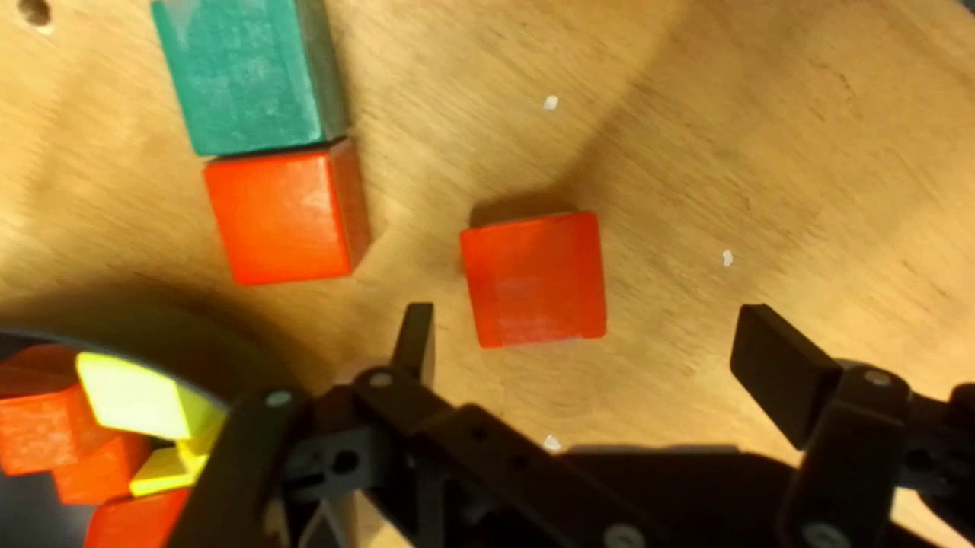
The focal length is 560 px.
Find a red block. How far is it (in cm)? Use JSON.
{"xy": [537, 282], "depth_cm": 16.6}
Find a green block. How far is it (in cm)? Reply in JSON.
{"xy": [244, 72], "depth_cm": 14.6}
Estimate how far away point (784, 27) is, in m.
0.169
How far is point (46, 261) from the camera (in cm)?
19.5
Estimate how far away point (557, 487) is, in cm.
7.6
